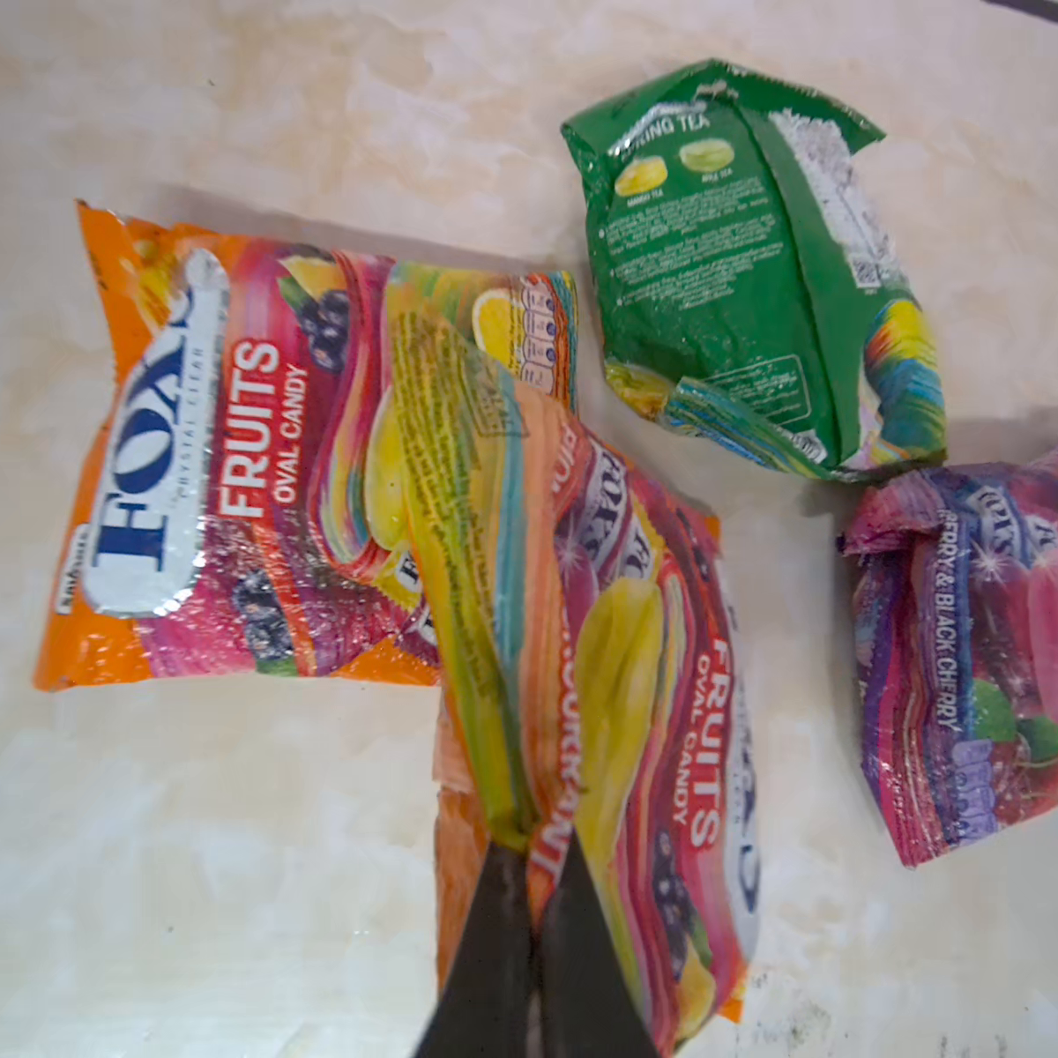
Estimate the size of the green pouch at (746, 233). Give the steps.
Actual size ≈ 13.7 cm
Endpoints: (716, 60), (789, 470)
Apparent size = √((789 − 716)² + (470 − 60)²) = 416 px
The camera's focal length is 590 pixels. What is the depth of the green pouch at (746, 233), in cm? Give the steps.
Depth = focal length × actual size / apparent size = 590 × 13.7 / 416 = 19.4 cm
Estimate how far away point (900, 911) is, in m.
0.204
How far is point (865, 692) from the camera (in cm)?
20.1
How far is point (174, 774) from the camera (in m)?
0.174
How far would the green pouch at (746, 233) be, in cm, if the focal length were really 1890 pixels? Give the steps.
Depth = focal length × actual size / apparent size = 1890 × 13.7 / 416 = 62.2 cm
